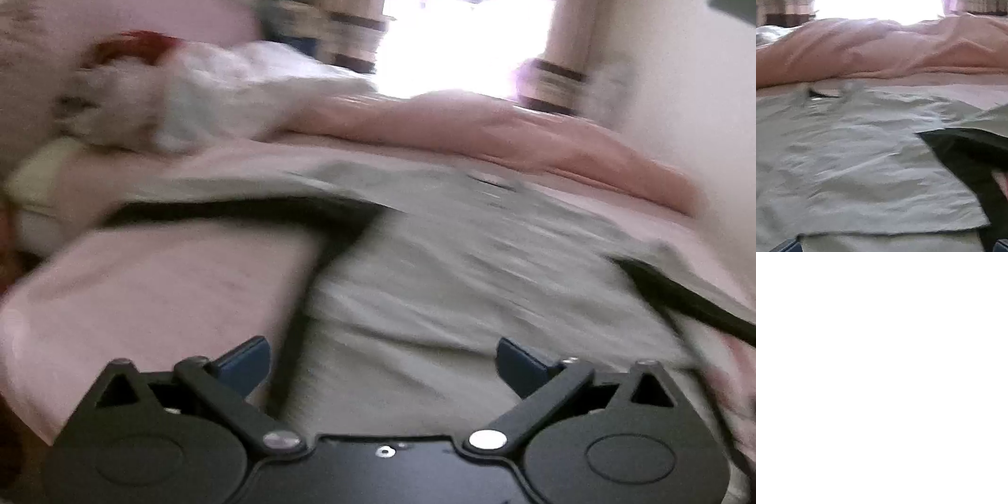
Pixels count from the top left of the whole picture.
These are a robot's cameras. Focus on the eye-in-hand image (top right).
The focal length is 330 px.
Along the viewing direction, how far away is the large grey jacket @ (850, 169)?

I'd say 439 mm.

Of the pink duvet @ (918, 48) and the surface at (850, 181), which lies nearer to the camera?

The nearer one is the surface at (850, 181).

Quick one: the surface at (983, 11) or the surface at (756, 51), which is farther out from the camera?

I'd go with the surface at (983, 11).

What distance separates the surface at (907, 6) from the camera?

About 3158 mm from the camera.

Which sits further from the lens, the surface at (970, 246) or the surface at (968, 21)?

the surface at (968, 21)

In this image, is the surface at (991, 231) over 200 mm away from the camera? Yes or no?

yes

